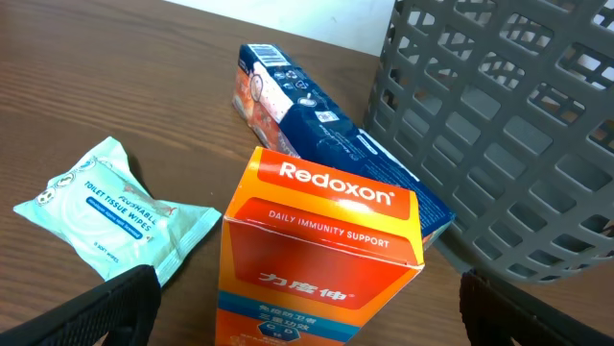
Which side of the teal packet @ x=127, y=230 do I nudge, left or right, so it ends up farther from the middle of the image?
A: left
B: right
B
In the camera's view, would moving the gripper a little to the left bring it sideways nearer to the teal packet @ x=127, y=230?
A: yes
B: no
A
